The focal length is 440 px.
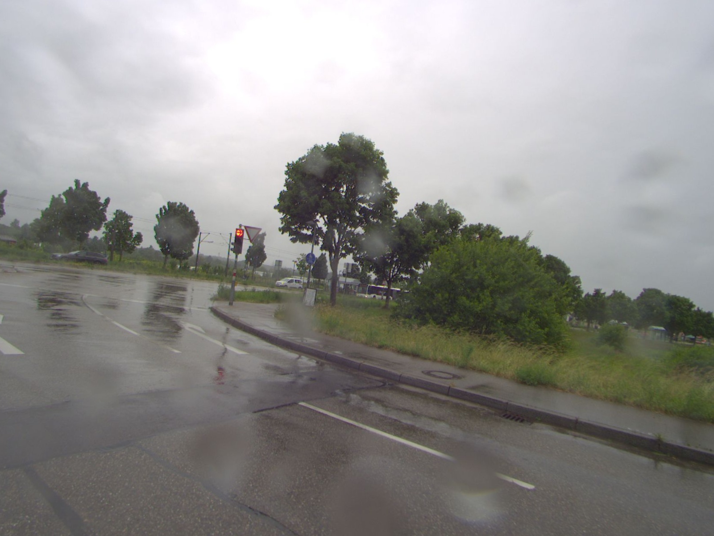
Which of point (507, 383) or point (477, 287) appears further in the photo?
point (477, 287)

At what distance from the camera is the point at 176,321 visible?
1187 centimetres

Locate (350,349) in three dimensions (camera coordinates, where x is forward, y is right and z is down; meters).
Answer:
(10.69, -0.17, 1.90)

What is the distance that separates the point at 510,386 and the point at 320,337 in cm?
535

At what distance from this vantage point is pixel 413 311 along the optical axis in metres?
21.7

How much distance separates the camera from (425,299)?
2214 centimetres

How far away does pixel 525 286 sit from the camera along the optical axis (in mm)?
22533

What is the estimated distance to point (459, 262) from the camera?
69.7 feet

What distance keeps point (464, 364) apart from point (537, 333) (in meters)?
10.3

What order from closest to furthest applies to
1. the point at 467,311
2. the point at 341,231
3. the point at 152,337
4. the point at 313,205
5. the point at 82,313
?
the point at 152,337
the point at 82,313
the point at 467,311
the point at 313,205
the point at 341,231

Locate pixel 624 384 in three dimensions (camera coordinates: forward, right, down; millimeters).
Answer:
(9321, 5503, 2314)

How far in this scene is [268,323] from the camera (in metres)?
14.0

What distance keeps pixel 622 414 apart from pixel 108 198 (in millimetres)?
55293

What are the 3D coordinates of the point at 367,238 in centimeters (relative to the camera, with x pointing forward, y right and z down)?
(2707, 65, -171)

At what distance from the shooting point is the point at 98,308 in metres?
12.3

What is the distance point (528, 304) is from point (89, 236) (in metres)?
49.5

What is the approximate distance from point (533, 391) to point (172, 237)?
55.4 m

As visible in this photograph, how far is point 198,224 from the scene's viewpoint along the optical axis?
191 feet

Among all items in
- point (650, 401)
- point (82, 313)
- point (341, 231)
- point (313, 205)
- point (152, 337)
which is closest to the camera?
point (650, 401)

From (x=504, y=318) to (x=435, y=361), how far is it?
10733 mm

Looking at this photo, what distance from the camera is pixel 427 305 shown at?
67.4 ft

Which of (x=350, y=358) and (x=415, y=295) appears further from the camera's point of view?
(x=415, y=295)

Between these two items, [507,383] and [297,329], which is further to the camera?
[297,329]
